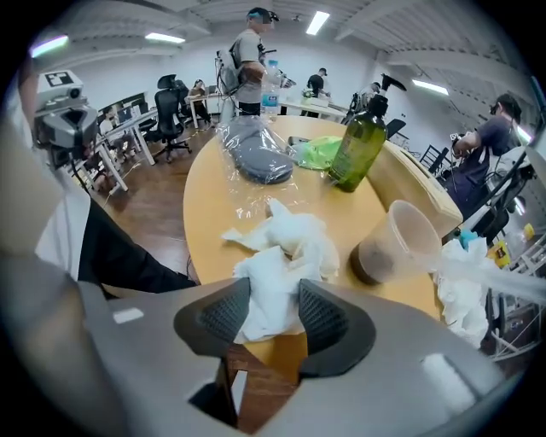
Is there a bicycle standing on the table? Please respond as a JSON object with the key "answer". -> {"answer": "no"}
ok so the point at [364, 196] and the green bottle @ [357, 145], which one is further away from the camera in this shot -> point at [364, 196]
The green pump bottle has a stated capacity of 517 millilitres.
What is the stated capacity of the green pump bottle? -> The stated capacity of the green pump bottle is 517 millilitres.
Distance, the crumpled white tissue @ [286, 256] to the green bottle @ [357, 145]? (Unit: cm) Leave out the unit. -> 17
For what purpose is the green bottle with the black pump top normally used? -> It is normally used to store and dispense a liquid.
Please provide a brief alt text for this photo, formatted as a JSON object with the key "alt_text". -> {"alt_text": "A gripper reaching toward crumpled white tissue on a table in a busy indoor workspace"}
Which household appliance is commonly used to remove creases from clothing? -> A clothes iron
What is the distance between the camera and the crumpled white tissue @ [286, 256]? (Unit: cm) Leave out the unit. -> 13
